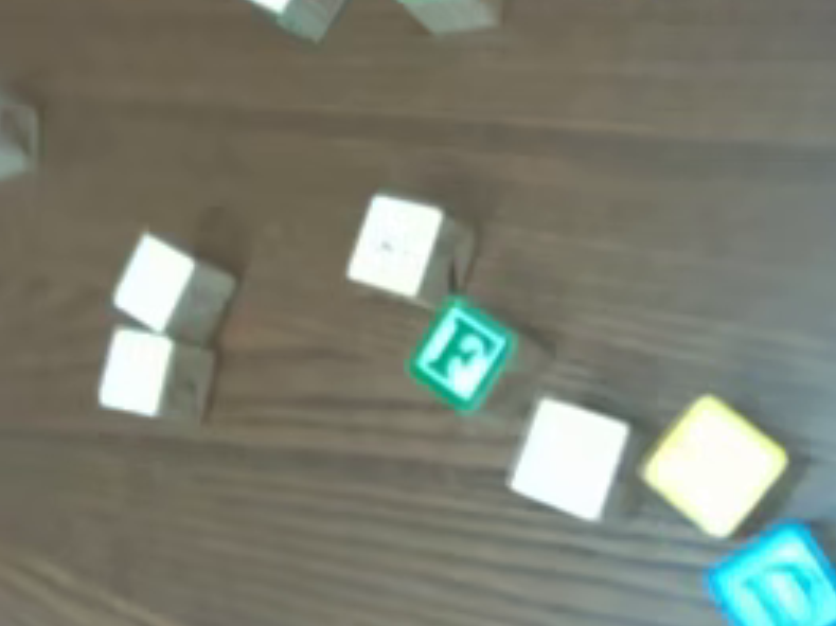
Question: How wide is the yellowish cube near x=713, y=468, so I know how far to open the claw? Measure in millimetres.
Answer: 32 mm, roughly.

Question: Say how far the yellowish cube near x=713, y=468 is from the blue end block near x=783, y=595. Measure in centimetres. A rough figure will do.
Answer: Roughly 4 cm.

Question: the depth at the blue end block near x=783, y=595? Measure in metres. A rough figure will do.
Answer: About 0.28 m from the camera.

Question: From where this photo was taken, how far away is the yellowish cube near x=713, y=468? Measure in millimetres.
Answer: It's 290 mm away.

